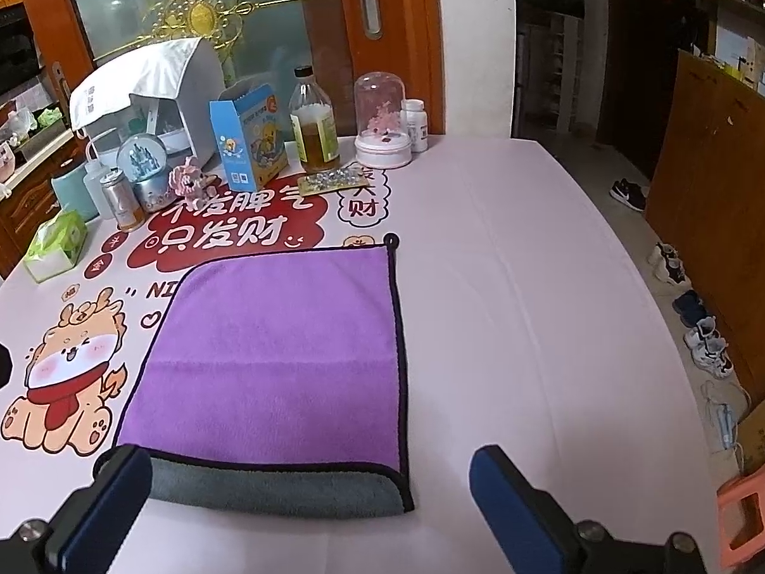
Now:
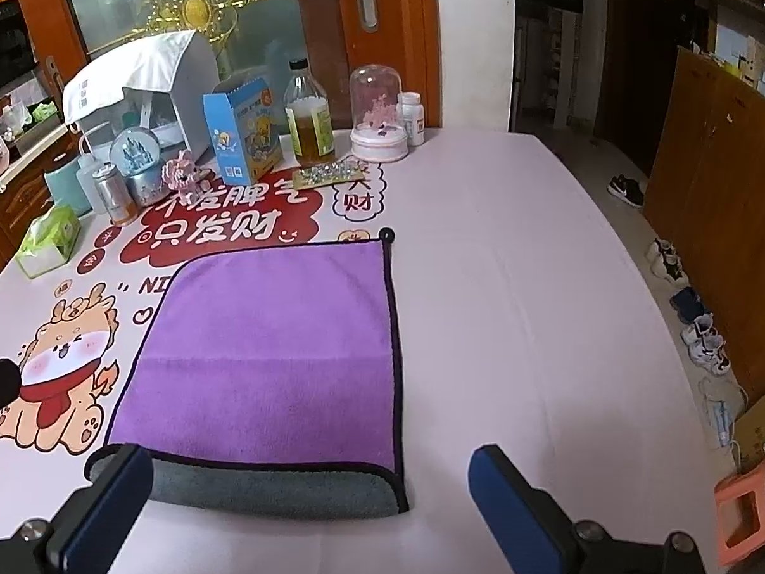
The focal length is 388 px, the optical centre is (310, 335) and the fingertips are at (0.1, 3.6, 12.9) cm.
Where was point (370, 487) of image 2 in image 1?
[376, 487]
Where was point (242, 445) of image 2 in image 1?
[250, 446]
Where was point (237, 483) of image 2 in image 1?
[244, 483]
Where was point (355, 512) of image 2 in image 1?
[361, 511]
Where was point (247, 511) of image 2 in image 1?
[254, 511]
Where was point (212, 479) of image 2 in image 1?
[220, 480]
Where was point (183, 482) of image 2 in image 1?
[192, 483]
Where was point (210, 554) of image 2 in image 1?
[218, 553]
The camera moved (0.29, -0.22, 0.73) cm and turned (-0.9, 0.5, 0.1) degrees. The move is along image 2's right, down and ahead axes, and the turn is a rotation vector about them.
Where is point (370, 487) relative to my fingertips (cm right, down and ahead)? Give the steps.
Same point in image 1: (376, 487)
Lens distortion: small
Corrected for the turn = (376, 487) rotated by (0.9, -0.5, -0.1) degrees = (372, 480)
Shift in y = 480 - 487 = -7 px, too small to triangulate
Estimated depth: about 28.4 cm
Right of the camera: about 4.6 cm
Down from the camera: about 11.9 cm
From the fingertips = (right, down, depth) - fingertips = (4.6, 11.9, 28.4) - (0.1, 3.6, 12.9) = (4.5, 8.3, 15.5) cm
Between the fingers? no
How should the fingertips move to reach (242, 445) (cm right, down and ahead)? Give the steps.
Same point in image 1: (250, 446)
Lens distortion: small
Corrected for the turn = (250, 446) rotated by (0.9, -0.5, -0.1) degrees = (247, 440)
Shift in x = 247 - 242 = 5 px, too small to triangulate
Estimated depth: about 33.5 cm
Right of the camera: about -6.1 cm
Down from the camera: about 9.9 cm
From the fingertips = (right, down, depth) - fingertips = (-6.1, 9.9, 33.5) - (0.1, 3.6, 12.9) = (-6.2, 6.3, 20.6) cm
Between the fingers? no
